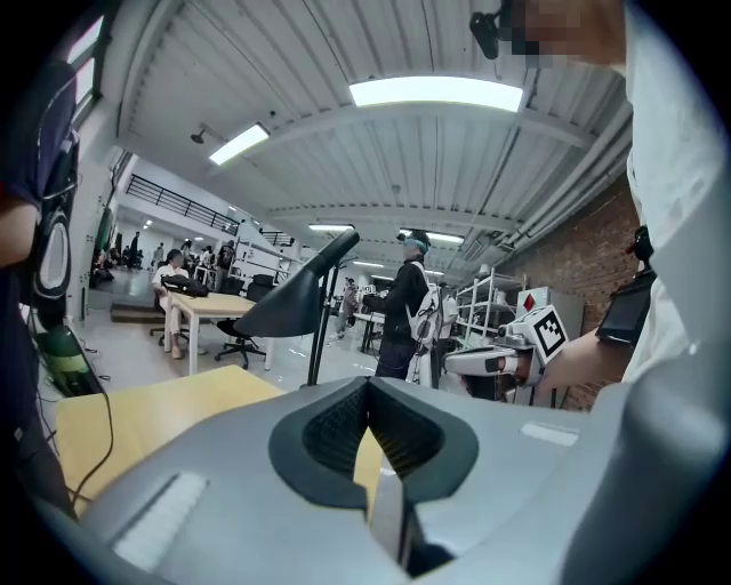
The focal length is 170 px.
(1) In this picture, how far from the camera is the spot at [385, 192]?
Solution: 2.63 m.
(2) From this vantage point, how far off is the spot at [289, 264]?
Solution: 4.80 m.
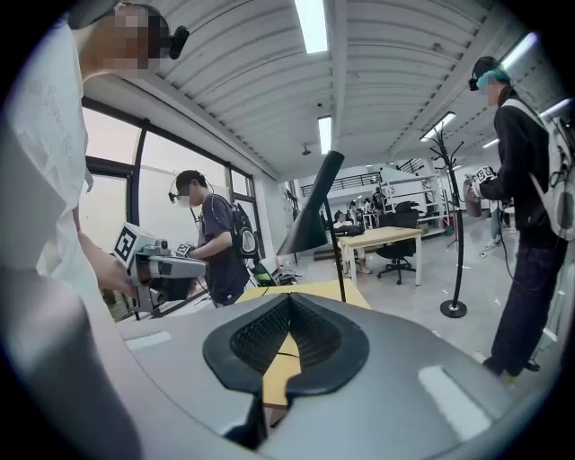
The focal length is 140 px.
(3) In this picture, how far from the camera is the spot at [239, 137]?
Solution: 2.18 m.
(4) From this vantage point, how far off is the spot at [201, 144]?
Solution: 1.72 m.
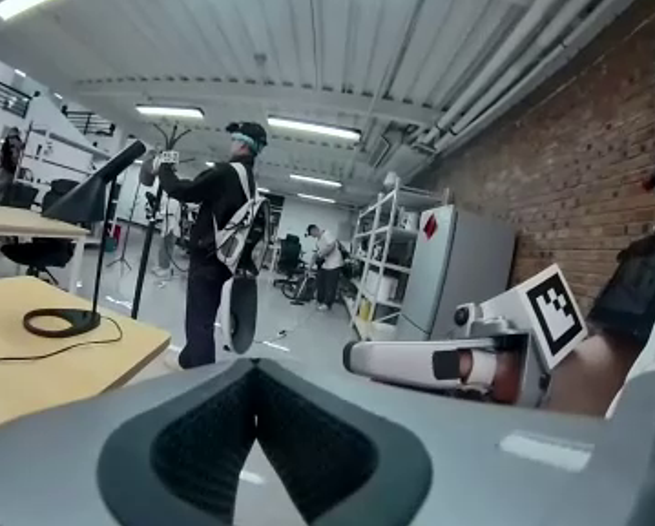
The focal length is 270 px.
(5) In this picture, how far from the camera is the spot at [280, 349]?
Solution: 2.81 m.
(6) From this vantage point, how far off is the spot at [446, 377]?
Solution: 0.19 m.
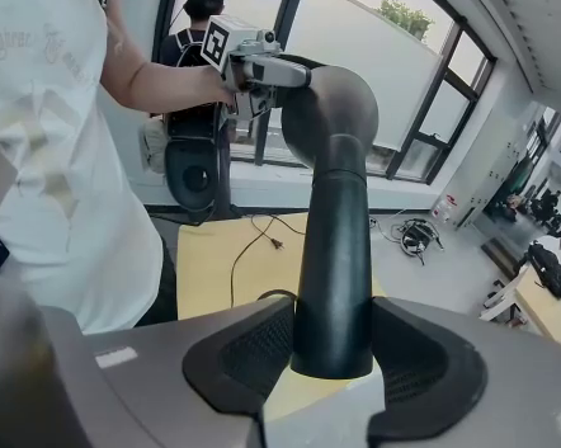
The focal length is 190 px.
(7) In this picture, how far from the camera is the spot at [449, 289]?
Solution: 1.42 m.
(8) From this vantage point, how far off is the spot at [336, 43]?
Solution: 1.15 m.
